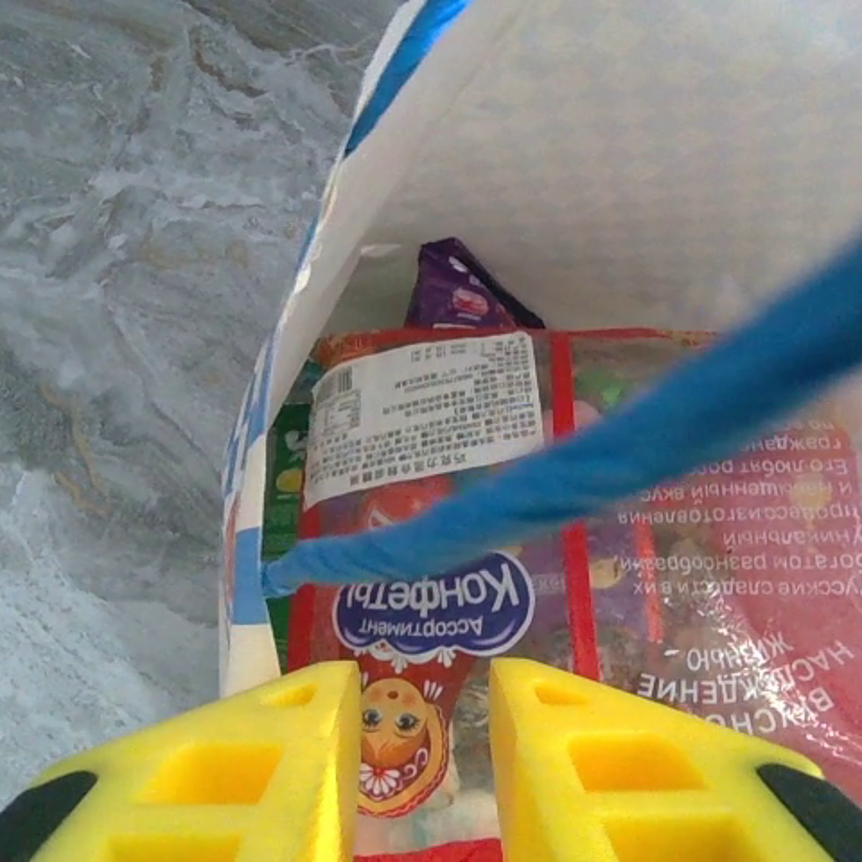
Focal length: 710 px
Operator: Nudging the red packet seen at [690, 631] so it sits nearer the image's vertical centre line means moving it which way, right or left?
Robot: Left.
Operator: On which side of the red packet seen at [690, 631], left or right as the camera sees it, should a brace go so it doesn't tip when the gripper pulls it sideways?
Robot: Left.
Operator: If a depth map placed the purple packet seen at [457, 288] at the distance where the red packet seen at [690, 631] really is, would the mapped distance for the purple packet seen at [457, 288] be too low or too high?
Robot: Too low.
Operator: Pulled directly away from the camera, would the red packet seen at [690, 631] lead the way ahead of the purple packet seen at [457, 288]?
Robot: No.
